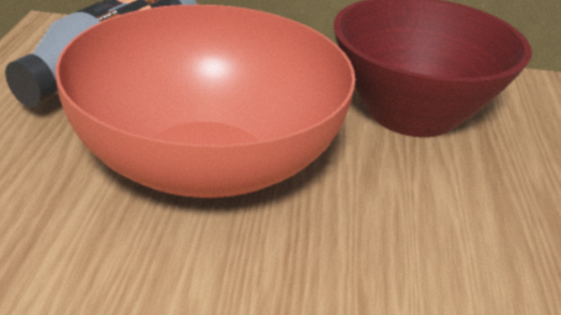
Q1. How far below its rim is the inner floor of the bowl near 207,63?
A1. 2.4 inches

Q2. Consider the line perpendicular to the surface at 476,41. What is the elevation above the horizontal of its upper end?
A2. 26 deg

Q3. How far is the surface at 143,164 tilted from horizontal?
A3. 77 deg

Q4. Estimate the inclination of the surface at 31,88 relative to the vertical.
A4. 1 deg

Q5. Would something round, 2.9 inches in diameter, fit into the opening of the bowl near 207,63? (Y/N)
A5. Y

